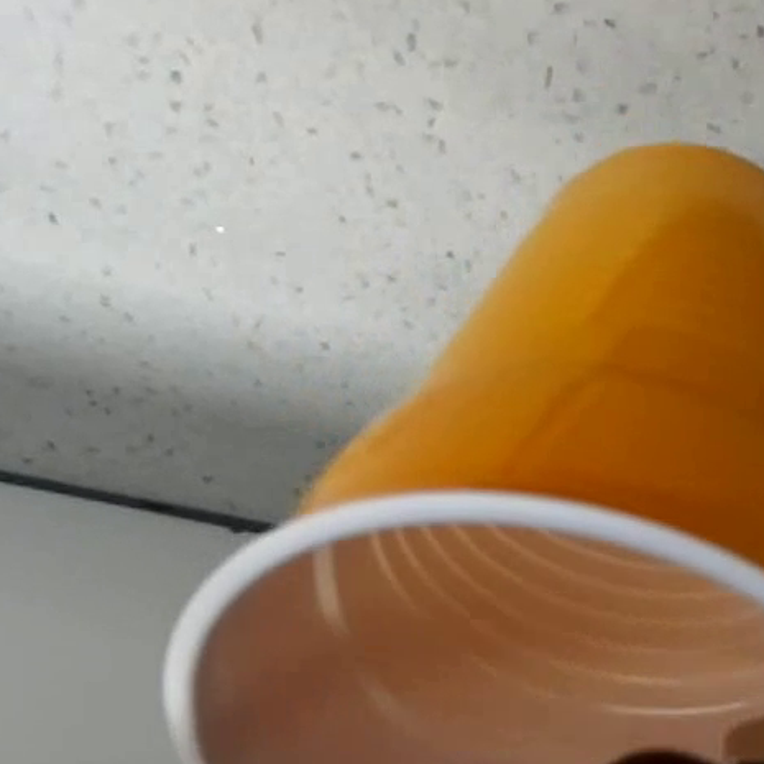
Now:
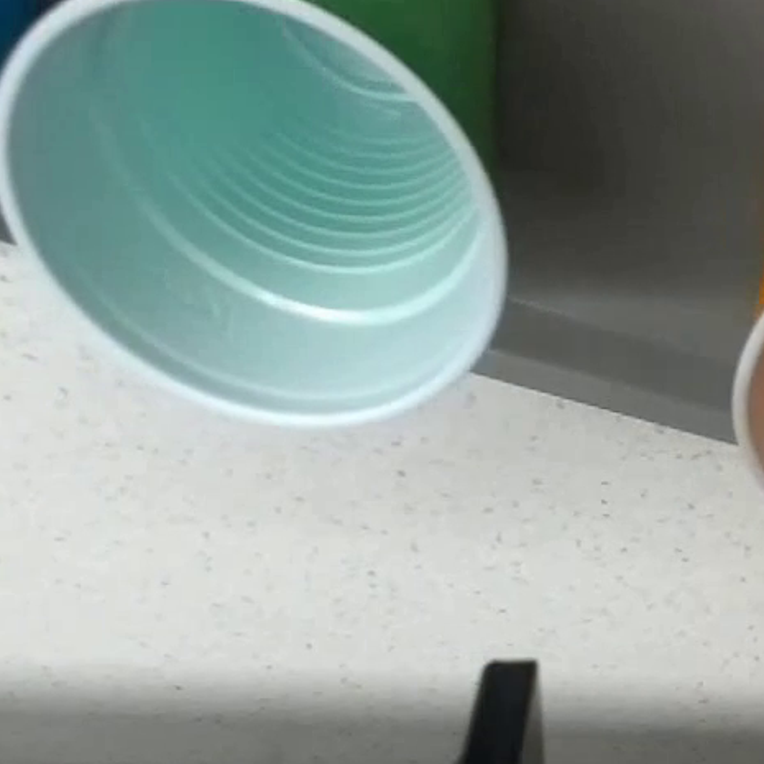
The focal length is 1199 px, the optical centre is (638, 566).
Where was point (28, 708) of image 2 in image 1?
out of view
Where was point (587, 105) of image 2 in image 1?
out of view
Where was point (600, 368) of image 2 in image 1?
out of view
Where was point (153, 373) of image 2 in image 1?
out of view
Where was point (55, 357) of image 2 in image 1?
out of view
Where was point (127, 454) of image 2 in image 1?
out of view
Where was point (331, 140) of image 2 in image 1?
out of view
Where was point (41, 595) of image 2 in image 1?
out of view
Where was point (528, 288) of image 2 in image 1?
out of view
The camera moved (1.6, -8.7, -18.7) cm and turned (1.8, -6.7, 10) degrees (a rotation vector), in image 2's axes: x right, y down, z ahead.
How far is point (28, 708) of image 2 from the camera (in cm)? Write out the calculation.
Match in image 1: out of view, so can't triangulate
Depth ≈ 54.8 cm
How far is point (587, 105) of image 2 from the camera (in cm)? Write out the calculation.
Match in image 1: out of view, so can't triangulate
Depth ≈ 32.4 cm
